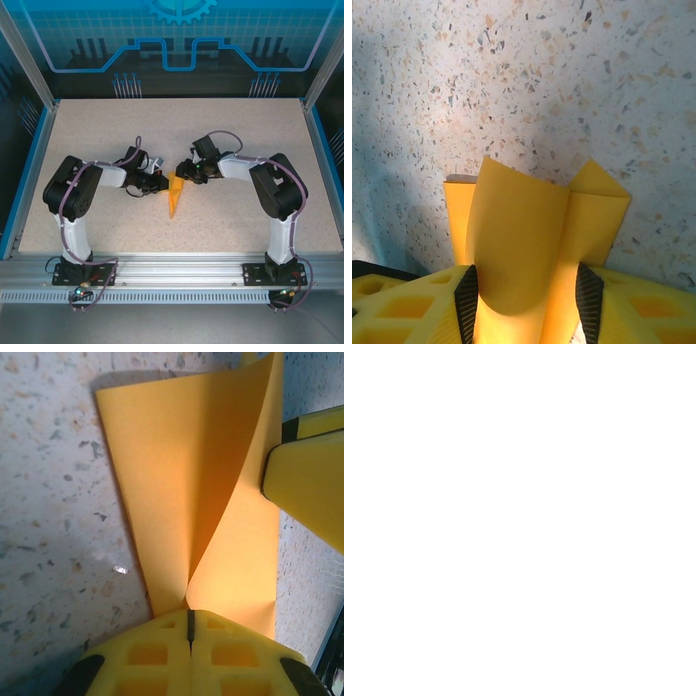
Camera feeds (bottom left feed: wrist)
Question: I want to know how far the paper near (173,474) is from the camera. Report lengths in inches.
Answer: 3.0 in.

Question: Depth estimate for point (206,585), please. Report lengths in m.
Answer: 0.094 m.

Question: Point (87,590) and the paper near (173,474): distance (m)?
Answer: 0.037 m.

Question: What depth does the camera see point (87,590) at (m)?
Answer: 0.068 m.

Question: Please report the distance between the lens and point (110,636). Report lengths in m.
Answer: 0.076 m.

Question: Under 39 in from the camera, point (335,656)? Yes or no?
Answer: Yes.

